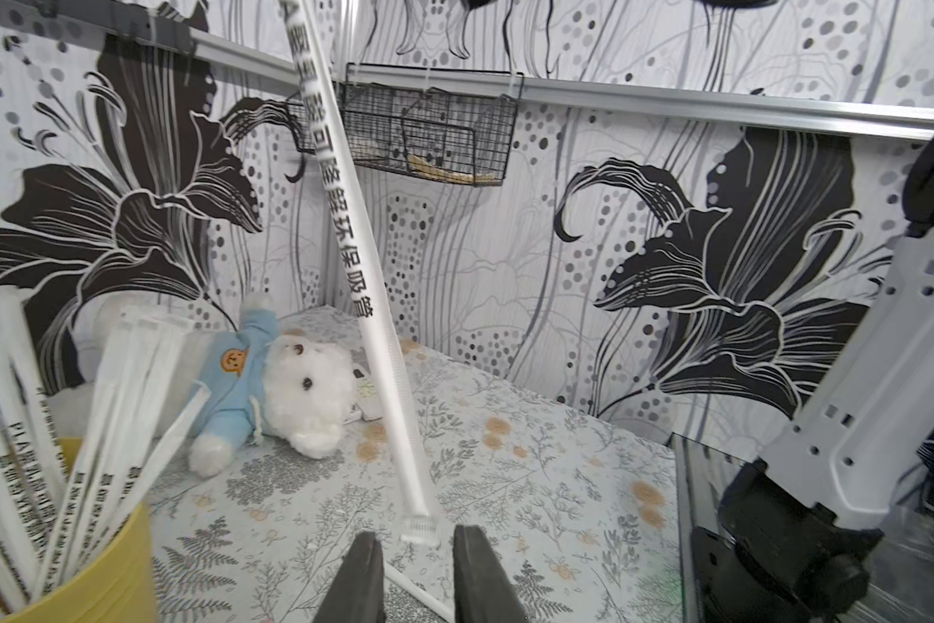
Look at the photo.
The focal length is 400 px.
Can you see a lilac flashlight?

no

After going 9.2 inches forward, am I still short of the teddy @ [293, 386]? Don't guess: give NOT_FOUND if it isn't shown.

yes

